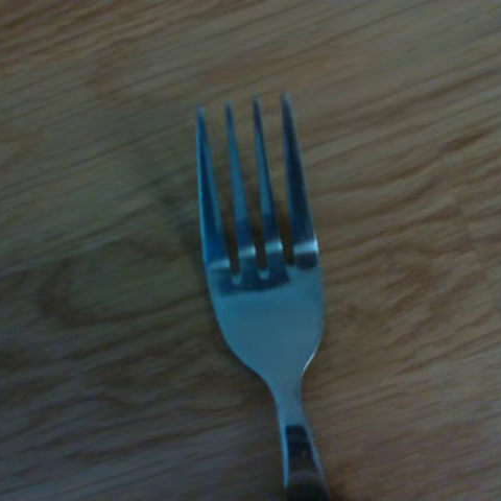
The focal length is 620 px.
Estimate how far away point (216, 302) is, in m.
0.155
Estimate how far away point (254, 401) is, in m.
0.153
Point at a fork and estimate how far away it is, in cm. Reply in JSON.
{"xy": [263, 292], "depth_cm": 15.4}
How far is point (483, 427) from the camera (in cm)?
14.9
